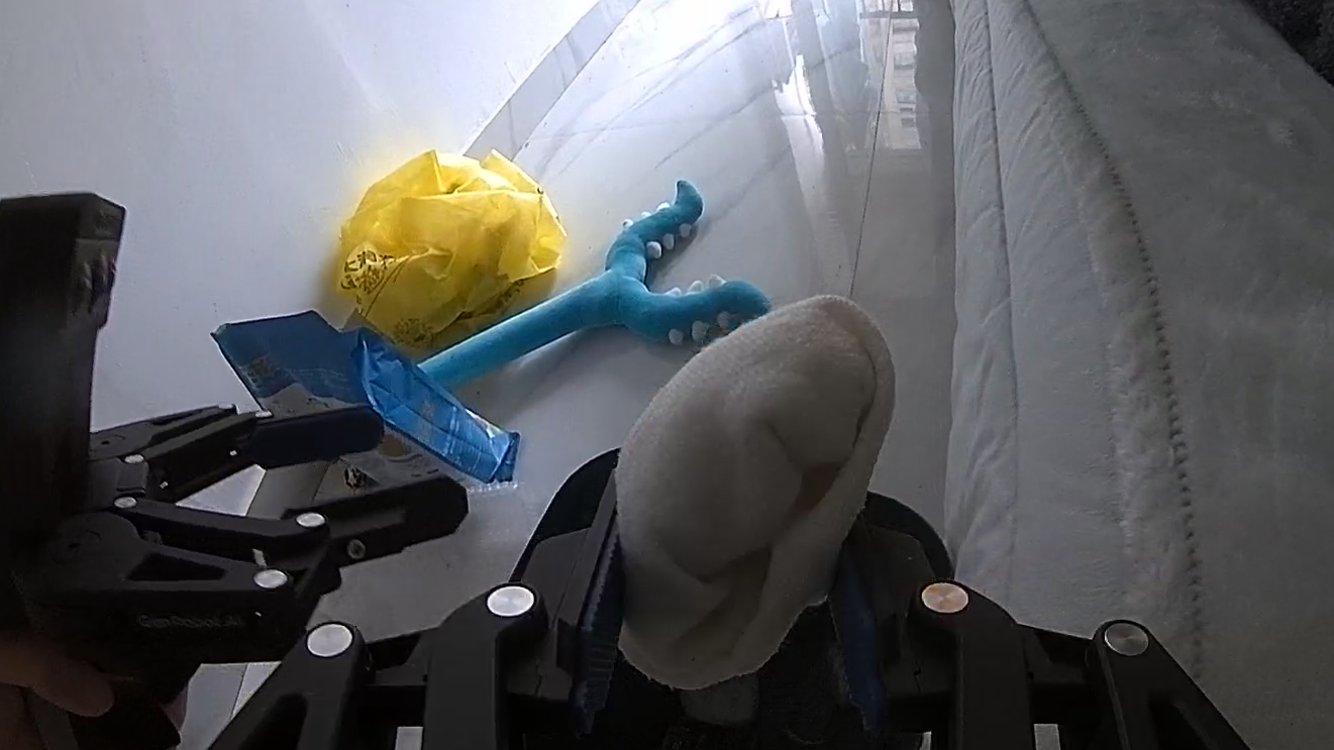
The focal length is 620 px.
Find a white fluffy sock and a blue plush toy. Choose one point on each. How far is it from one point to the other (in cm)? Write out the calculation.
White fluffy sock: pixel (741, 476), depth ≈ 8.9 cm
Blue plush toy: pixel (703, 312), depth ≈ 72.2 cm
Offset across the image ≈ 4.6 cm
Depth offset = 72.2 - 8.9 = 63.3 cm
Total distance = √(offset across the image² + depth offset²) = √(4.6² + 63.3²) = 63.5 cm
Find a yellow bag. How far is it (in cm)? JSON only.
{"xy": [438, 244], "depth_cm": 77.9}
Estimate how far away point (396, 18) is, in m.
0.836
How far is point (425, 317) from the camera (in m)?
0.783
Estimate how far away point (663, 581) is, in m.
0.090
